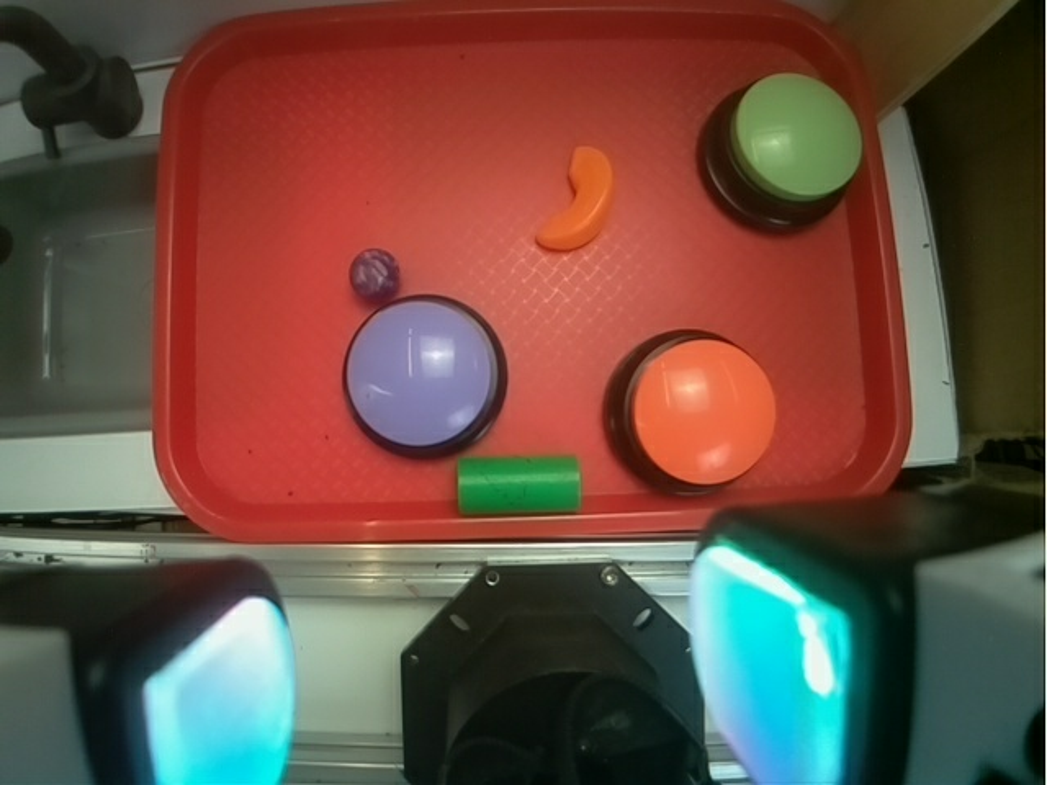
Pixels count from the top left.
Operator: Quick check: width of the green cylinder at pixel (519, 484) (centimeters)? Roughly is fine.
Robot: 3 cm
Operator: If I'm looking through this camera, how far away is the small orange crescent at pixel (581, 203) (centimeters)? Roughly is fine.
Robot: 29 cm
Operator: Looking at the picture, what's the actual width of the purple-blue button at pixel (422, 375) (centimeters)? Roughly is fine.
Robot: 8 cm
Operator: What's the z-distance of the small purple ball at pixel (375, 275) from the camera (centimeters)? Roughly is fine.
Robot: 28 cm
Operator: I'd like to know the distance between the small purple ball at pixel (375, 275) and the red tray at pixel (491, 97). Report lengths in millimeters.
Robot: 129 mm
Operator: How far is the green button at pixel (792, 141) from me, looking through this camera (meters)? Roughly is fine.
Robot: 0.27 m
